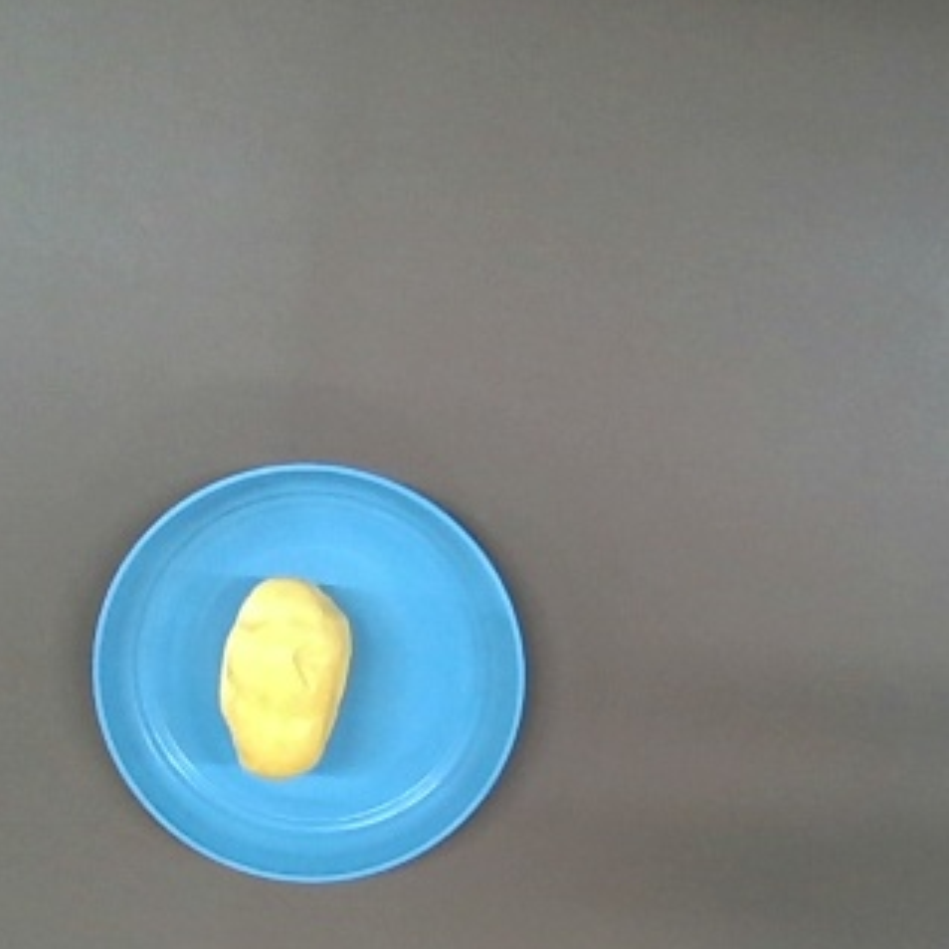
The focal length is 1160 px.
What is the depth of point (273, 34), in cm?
50.6
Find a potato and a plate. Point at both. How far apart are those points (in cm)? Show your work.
Potato: pixel (287, 675), depth ≈ 49.4 cm
Plate: pixel (431, 631), depth ≈ 54.7 cm
Offset in the image plane ≈ 6.2 cm
Depth offset = 54.7 - 49.4 = 5.3 cm
Distance = √(offset in the image plane² + depth offset²) = √(6.2² + 5.3²) = 8.2 cm
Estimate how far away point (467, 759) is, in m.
0.547
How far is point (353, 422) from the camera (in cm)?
53.5
